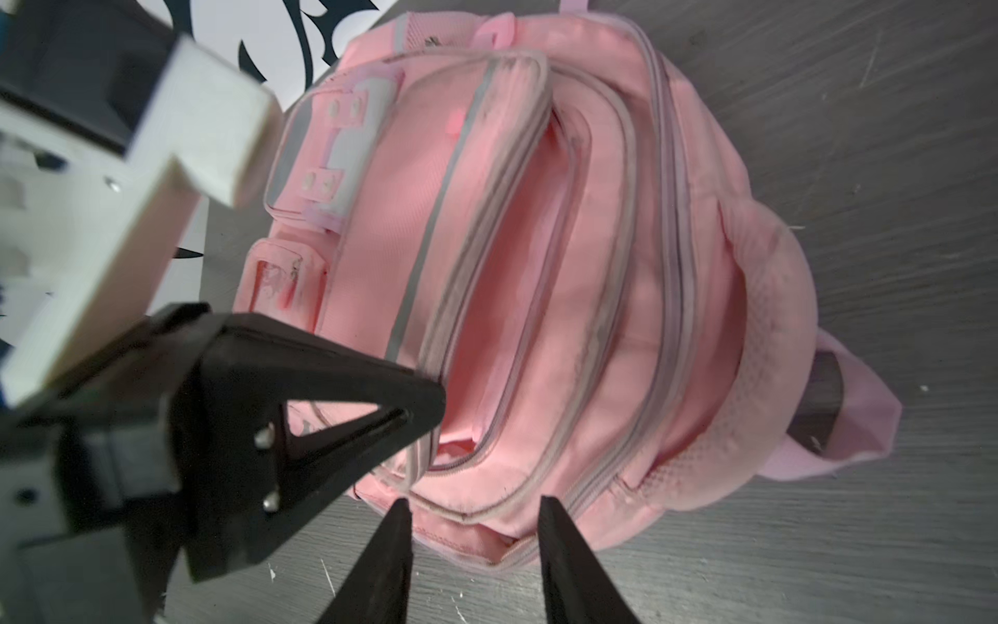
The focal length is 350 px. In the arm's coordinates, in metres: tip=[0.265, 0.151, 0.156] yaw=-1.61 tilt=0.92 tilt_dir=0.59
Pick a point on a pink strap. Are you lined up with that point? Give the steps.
Pink strap: at (861, 440)
Spot straight below the gripper: (559, 479)
Error right in the image ~ 0.099 m
Error up in the image ~ 0.012 m
Image right, in the arm's axes = (cos(yaw), sin(yaw)) = (cos(-1.61), sin(-1.61)) = (-0.039, -0.999)
Image up, in the arm's axes = (-sin(yaw), cos(yaw)) = (0.999, -0.039)
Move = error right * image right + error up * image up = 0.099 * (-0.039, -0.999) + 0.012 * (0.999, -0.039) = (0.008, -0.099) m
New position = tip + move = (0.265, 0.151) + (0.008, -0.099) = (0.273, 0.052) m
Length of the move = sqrt(0.008**2 + (-0.099)**2) = 0.099 m
Lined up (within 0.02 m)? 0.099 >= 0.02, so no
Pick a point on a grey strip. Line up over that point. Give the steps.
Grey strip: at (400, 326)
Spot straight below the gripper: (559, 479)
Error right in the image ~ -0.057 m
Error up in the image ~ 0.059 m
Image right, in the arm's axes = (cos(yaw), sin(yaw)) = (cos(-1.61), sin(-1.61)) = (-0.039, -0.999)
Image up, in the arm's axes = (-sin(yaw), cos(yaw)) = (0.999, -0.039)
Move = error right * image right + error up * image up = -0.057 * (-0.039, -0.999) + 0.059 * (0.999, -0.039) = (0.061, 0.055) m
New position = tip + move = (0.265, 0.151) + (0.061, 0.055) = (0.326, 0.206) m
Length of the move = sqrt(0.061**2 + 0.055**2) = 0.082 m
Lined up to begin with (within 0.02 m)? 0.082 >= 0.02, so no
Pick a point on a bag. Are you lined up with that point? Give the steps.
Bag: at (524, 235)
Spot straight below the gripper: (559, 479)
Error right in the image ~ -0.004 m
Error up in the image ~ 0.092 m
Image right, in the arm's axes = (cos(yaw), sin(yaw)) = (cos(-1.61), sin(-1.61)) = (-0.039, -0.999)
Image up, in the arm's axes = (-sin(yaw), cos(yaw)) = (0.999, -0.039)
Move = error right * image right + error up * image up = -0.004 * (-0.039, -0.999) + 0.092 * (0.999, -0.039) = (0.092, 0.000) m
New position = tip + move = (0.265, 0.151) + (0.092, 0.000) = (0.357, 0.151) m
Length of the move = sqrt(0.092**2 + 0.000**2) = 0.092 m
Lined up (within 0.02 m)? 0.092 >= 0.02, so no
